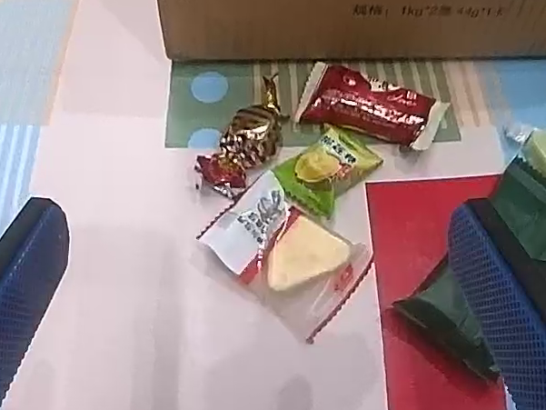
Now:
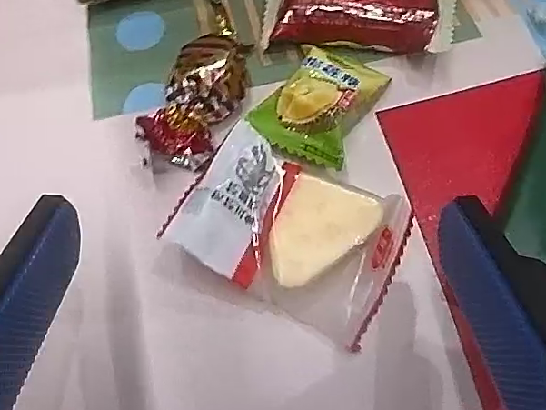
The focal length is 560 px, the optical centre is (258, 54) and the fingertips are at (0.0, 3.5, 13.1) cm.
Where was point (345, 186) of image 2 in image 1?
[330, 231]
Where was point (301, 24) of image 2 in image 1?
[325, 110]
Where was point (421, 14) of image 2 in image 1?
[413, 119]
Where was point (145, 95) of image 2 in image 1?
[206, 137]
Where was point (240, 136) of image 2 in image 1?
[265, 181]
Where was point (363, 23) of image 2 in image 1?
[370, 117]
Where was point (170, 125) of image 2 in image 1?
[219, 165]
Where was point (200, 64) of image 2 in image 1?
[248, 126]
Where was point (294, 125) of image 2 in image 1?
[304, 182]
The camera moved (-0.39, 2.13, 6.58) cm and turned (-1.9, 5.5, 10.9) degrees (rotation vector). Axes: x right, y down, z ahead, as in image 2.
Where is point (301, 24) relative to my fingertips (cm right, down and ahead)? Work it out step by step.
Same point in image 1: (325, 110)
Lens distortion: small
Corrected for the turn = (325, 110) rotated by (1.9, -5.5, -10.9) degrees = (279, 83)
Parallax in y = 83 - 24 = 59 px
Pixels from centre = 83 - 54 = 29 px
Depth = (focal length × move down - pixels from centre × move ahead) / parallax = (560 × 2.13 - 29 × 6.58) / 59 = (1192.8 - 190.82) / 59 = 1001.98 / 59 = 17.0 cm
Right of the camera = (x - centre x) × depth / focal length = (301 - 258) × 17.0 / 560 = 1.3 cm
Down from the camera = (y - centre y) × depth / focal length = (24 - 54) × 17.0 / 560 = -0.9 cm
From the fingertips = (right, down, depth) - fingertips = (1.3, -0.9, 17.0) - (0.0, 3.5, 13.1) = (1.3, -4.4, 3.9) cm
Is that point where the fingertips would close? no
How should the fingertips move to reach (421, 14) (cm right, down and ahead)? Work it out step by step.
Same point in image 1: (413, 119)
Lens distortion: small
Corrected for the turn = (413, 119) rotated by (1.9, -5.5, -10.9) degrees = (364, 74)
Parallax in y = 74 - 14 = 60 px
Pixels from centre = 74 - 54 = 20 px
Depth = (focal length × move down - pixels from centre × move ahead) / parallax = (560 × 2.13 - 20 × 6.58) / 60 = (1192.8 - 131.6) / 60 = 1061.2 / 60 = 17.7 cm
Right of the camera ≈ 5.3 cm
Down from the camera ≈ -1.3 cm
From the fingertips = (right, down, depth) - fingertips = (5.3, -1.3, 17.7) - (0.0, 3.5, 13.1) = (5.3, -4.8, 4.6) cm
Is that point where the fingertips would close? no
